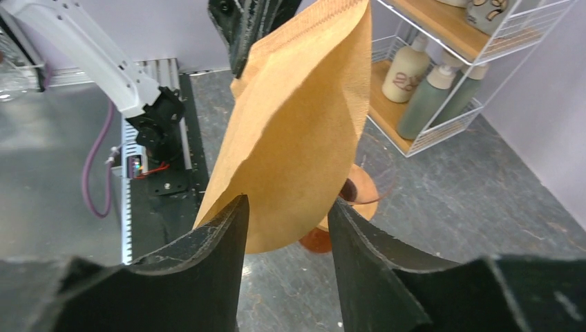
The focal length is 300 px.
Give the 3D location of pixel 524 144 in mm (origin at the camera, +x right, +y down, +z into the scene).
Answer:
(544, -52, 691)

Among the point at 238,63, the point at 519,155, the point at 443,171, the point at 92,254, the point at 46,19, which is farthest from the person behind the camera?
the point at 519,155

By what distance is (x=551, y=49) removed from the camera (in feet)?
1.98

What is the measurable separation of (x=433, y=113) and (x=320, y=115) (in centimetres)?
56.3

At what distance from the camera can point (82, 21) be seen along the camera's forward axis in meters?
0.40

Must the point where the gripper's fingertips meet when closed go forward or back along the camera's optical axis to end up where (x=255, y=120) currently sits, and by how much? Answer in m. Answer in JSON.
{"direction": "back", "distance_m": 0.023}

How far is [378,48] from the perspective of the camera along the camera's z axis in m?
0.86

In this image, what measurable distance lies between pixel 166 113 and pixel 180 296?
49.1cm

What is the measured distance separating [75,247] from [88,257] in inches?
1.21

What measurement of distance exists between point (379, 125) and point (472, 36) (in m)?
0.26

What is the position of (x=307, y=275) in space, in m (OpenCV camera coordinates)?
(0.026, 0.182, 0.498)

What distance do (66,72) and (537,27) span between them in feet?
3.21

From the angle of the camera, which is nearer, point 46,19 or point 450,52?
point 46,19

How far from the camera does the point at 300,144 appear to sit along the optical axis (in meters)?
0.13

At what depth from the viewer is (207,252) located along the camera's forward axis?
0.265ft

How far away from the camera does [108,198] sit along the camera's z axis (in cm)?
53.8

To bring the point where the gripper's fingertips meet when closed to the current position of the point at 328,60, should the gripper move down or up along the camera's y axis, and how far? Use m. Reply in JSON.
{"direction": "up", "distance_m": 0.056}

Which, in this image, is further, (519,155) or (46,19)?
(519,155)

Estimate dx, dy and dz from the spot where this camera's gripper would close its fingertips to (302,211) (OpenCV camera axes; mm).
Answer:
(7, 5, 0)

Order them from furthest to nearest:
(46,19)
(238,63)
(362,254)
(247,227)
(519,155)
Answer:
(519,155)
(46,19)
(238,63)
(247,227)
(362,254)

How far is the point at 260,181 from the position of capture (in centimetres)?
13.9

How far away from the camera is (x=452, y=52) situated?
48.3cm

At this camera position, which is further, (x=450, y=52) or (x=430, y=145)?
(x=430, y=145)

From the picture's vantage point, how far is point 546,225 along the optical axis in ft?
1.96

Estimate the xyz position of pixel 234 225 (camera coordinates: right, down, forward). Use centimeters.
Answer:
(-2.2, 2.2, 11.3)

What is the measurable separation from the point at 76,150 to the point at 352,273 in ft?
2.22

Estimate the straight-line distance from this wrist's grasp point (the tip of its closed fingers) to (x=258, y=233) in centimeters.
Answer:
2.6
